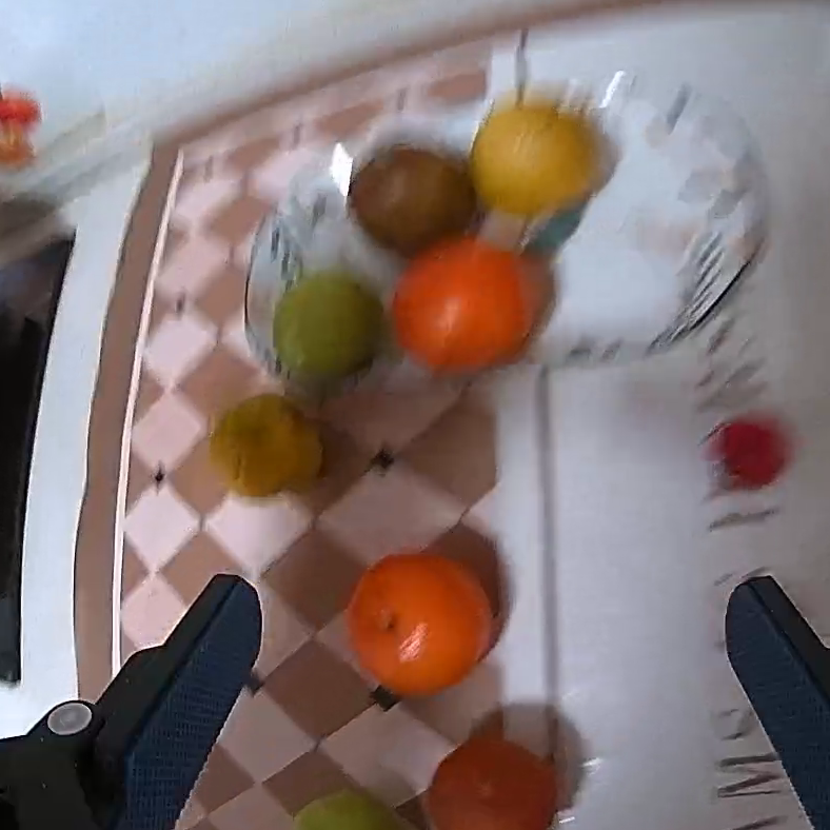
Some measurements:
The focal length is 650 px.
Operator: Someone directly behind the camera, looking where it looks, wants to face the plate @ [661, 243]. Should they turn right or left?
Robot: right
Operator: Would a small pan to the right move the plate @ [661, 243] closer to the edge of the picture?
Robot: no
